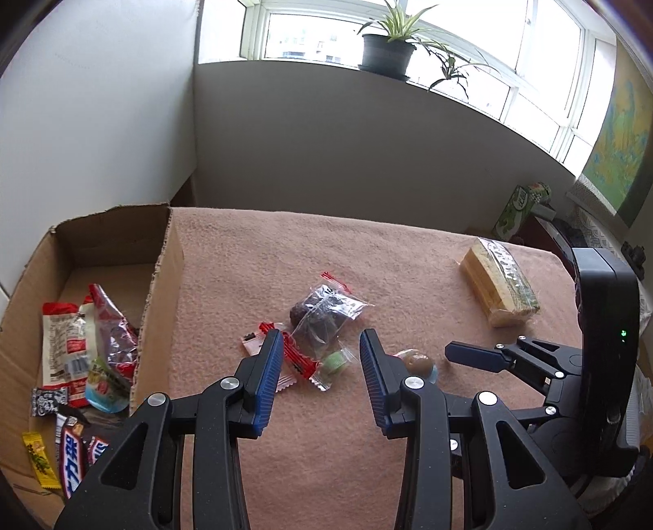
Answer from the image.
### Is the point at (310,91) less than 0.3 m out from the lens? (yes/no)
no

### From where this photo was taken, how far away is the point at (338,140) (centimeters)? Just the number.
61.1

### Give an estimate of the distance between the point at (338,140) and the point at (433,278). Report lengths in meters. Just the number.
0.511

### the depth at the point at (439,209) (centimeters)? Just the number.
78.7

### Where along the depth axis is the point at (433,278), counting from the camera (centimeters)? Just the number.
25.7

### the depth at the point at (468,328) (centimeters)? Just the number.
21.6

